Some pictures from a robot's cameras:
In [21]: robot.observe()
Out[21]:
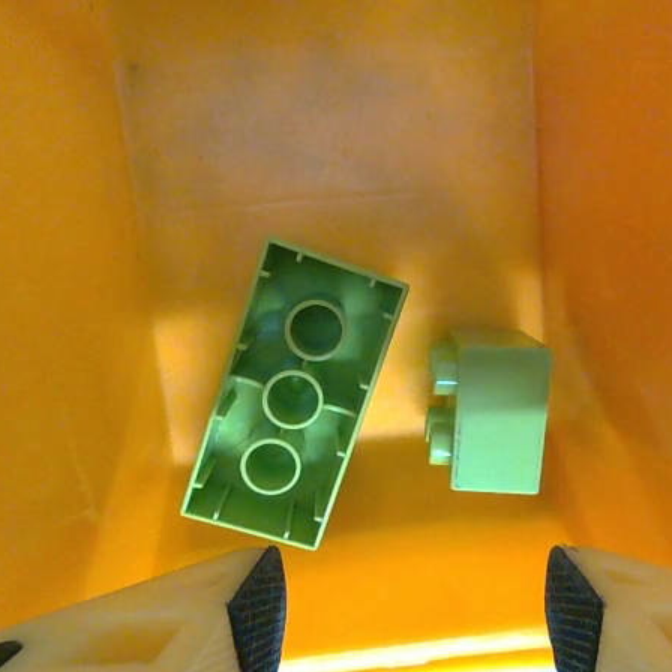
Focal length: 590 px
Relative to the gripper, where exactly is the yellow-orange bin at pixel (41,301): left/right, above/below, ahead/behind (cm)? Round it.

6 cm to the left, 4 cm up, 2 cm forward

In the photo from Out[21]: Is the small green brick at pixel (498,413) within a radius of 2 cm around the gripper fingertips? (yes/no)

no

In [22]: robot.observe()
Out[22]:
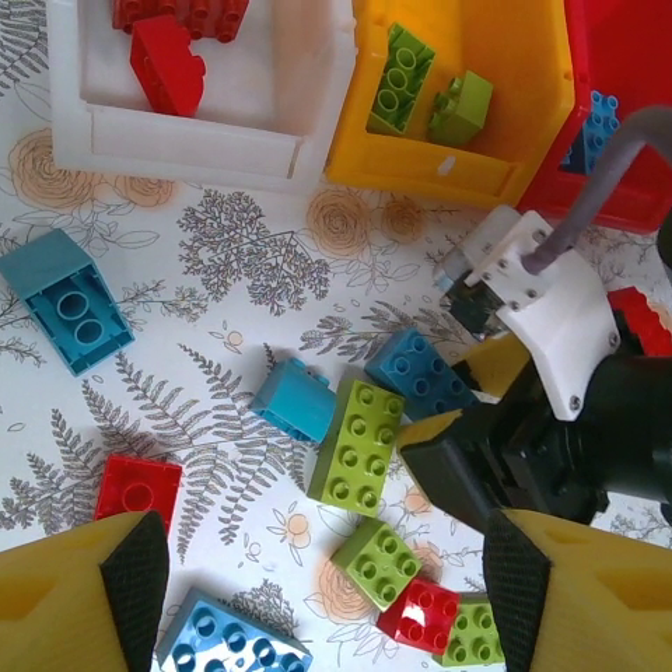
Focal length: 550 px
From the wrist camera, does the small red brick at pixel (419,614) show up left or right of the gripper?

right

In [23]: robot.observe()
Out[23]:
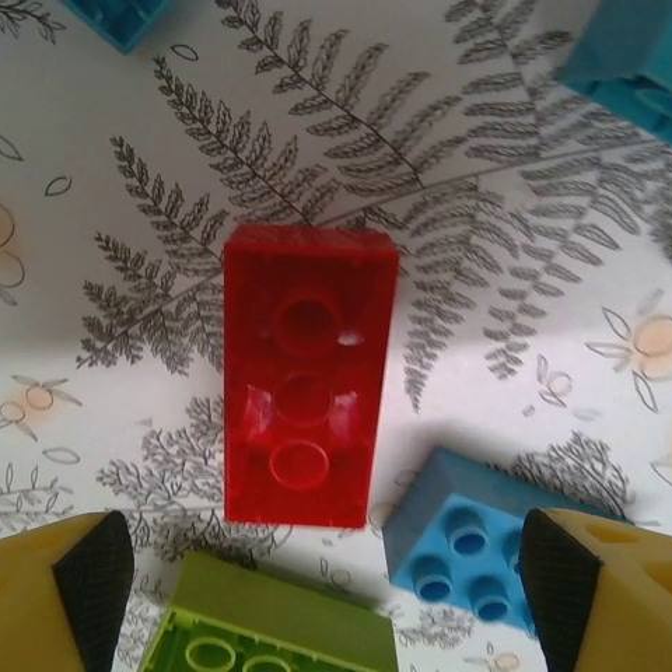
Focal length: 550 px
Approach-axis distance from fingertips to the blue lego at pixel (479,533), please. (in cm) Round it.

2 cm

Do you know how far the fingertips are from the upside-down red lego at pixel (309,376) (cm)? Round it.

3 cm

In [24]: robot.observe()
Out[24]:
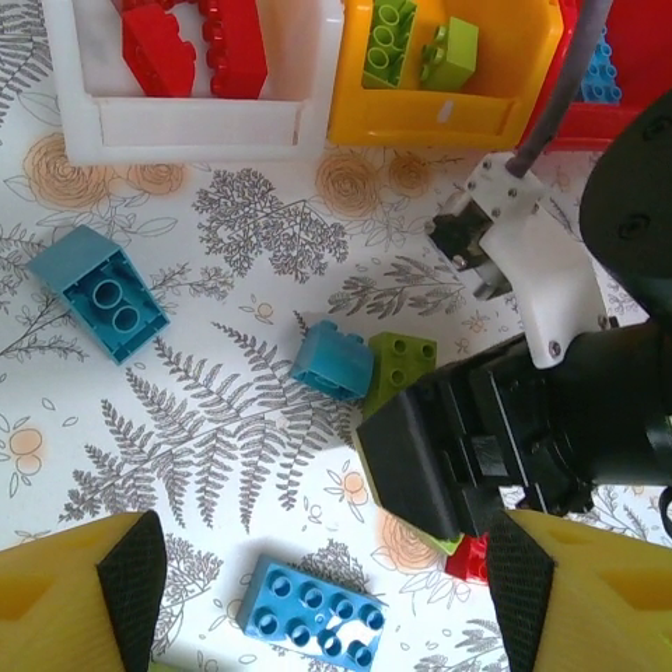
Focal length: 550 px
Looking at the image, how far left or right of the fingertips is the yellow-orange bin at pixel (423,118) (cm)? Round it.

6 cm to the right

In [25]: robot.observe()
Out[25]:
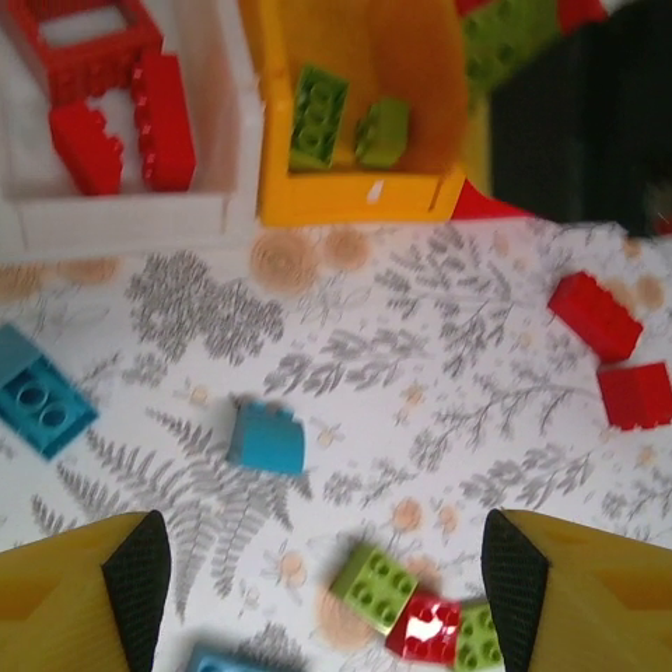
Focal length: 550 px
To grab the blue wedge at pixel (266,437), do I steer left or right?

left

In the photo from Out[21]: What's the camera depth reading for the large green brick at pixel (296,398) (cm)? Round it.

13 cm

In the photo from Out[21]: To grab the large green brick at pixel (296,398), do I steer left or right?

left

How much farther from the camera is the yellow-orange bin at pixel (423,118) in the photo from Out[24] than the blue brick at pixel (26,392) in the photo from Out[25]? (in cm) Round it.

6 cm

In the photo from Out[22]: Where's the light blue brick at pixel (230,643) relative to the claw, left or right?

left

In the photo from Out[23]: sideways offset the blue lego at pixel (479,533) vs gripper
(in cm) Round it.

4 cm to the right

